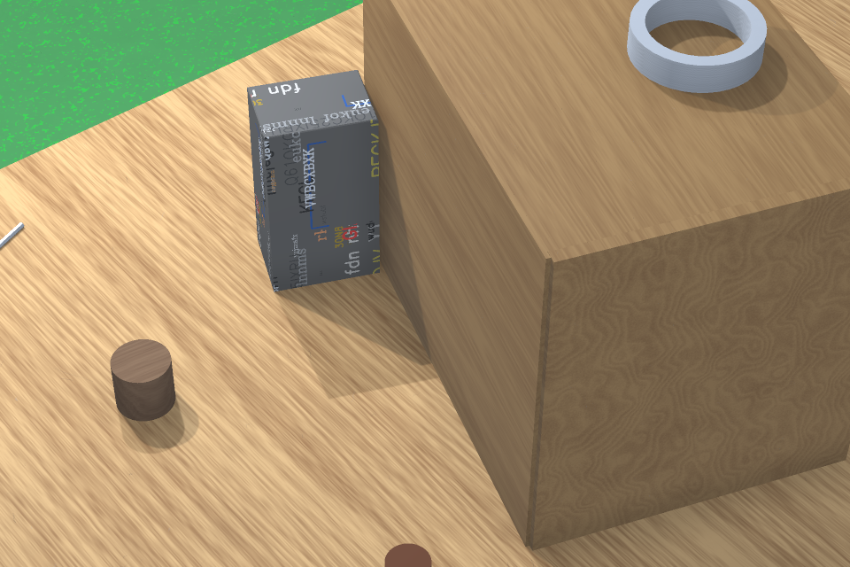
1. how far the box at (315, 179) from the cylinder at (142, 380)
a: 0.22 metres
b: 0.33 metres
a
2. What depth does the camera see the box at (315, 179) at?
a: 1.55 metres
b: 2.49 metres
a
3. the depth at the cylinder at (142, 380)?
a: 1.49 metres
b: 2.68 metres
a
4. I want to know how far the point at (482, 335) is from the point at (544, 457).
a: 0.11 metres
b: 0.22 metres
a
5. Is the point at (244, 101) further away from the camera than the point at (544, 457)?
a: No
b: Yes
b
